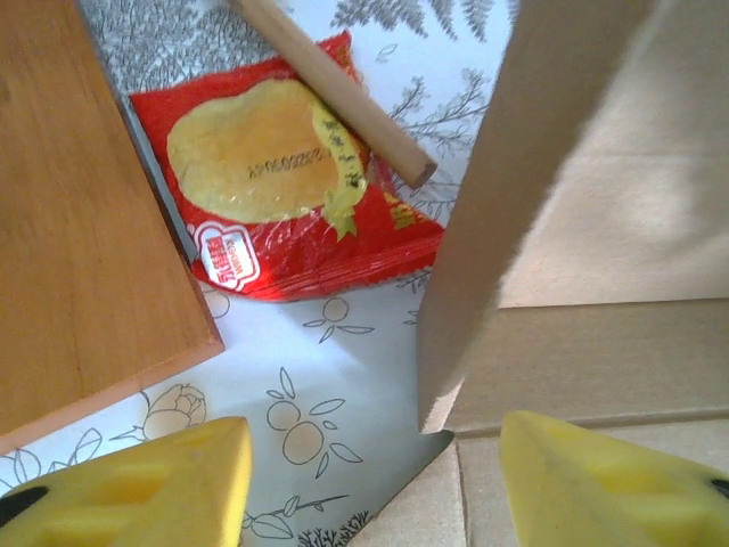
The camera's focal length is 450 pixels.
### From the camera's perspective, if the gripper moves sideways to knock the wooden block near (x=105, y=316) aside, is the gripper side farthest from the wooden block near (x=105, y=316) its left or right?
right

### Would a sideways shift to the camera's right take the gripper away from or toward the wooden block near (x=105, y=316)?
away from

### If someone viewed this photo upside down, would the red snack packet near (x=292, y=211) look higher than the wooden block near (x=105, y=316) to them?
no

